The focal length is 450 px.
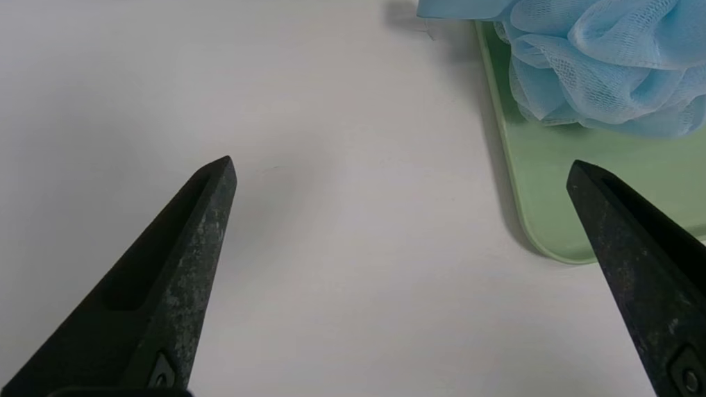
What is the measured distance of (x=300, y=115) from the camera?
290 mm

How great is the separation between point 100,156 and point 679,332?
309mm

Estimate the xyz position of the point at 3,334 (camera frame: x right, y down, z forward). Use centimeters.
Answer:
(-21.2, 8.3, 27.8)

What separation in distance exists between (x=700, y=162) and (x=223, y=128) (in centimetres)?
31.2

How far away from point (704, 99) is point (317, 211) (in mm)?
217

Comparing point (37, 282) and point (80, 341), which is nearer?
point (80, 341)

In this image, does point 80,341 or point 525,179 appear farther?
point 525,179

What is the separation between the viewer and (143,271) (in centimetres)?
8.3

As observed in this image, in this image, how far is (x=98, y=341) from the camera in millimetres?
69

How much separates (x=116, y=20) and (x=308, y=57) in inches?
5.15

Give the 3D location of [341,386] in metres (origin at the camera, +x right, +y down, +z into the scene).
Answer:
(-0.007, 0.113, 0.272)

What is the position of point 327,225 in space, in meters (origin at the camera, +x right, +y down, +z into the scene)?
(-0.016, 0.017, 0.283)

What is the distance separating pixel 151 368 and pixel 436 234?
0.225 metres

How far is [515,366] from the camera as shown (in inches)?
10.73

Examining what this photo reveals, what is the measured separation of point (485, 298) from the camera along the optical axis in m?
0.277

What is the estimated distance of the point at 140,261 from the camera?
8.5 cm

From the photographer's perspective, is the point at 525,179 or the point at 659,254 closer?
the point at 659,254

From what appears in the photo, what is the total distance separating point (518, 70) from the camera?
255 millimetres

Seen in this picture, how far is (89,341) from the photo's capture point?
2.72 inches

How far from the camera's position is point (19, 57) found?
29.6cm

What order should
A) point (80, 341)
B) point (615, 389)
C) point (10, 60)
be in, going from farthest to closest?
point (10, 60) → point (615, 389) → point (80, 341)

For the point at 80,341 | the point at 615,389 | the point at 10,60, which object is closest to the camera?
the point at 80,341

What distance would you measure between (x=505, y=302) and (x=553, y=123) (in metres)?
0.113
